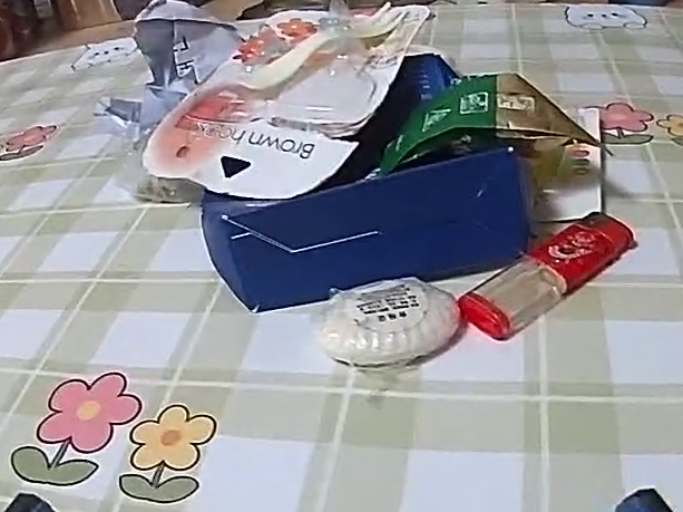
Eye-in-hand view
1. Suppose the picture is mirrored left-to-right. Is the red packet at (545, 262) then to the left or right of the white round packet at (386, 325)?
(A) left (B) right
(A)
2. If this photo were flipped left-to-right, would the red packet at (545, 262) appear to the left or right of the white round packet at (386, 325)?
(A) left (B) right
(A)
